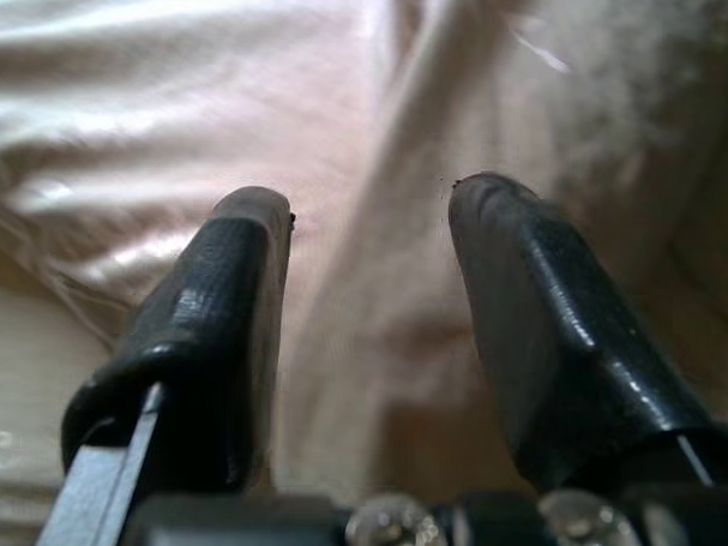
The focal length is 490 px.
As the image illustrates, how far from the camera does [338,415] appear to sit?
0.13 meters

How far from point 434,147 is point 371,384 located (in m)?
0.07

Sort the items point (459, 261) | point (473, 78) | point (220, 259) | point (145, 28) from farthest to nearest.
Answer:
point (145, 28), point (473, 78), point (459, 261), point (220, 259)

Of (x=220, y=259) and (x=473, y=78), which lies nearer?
(x=220, y=259)

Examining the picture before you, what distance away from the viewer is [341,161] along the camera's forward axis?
0.549 feet

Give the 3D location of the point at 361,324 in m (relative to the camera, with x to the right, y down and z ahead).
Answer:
(-0.001, 0.014, 0.133)

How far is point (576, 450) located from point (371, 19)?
0.16m

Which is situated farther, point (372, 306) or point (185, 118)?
point (185, 118)

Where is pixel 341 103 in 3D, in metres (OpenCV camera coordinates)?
(-0.008, -0.061, 0.174)

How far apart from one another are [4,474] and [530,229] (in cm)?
28.0

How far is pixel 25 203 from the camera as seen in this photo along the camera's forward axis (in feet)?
0.68

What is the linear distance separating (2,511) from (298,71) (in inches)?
9.60

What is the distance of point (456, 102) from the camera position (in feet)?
0.47

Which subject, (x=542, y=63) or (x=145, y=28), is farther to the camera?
(x=145, y=28)

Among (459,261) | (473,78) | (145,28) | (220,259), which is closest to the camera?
(220,259)

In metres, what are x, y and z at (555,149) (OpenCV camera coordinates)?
(0.056, -0.036, 0.140)

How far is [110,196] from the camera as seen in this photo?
0.19 m

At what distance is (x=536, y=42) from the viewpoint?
0.478 ft

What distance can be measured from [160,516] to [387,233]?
0.10 metres

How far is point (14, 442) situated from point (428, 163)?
0.25 meters

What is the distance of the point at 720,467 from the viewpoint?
0.06 metres

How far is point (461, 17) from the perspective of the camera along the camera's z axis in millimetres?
145

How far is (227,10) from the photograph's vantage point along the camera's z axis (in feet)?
0.63
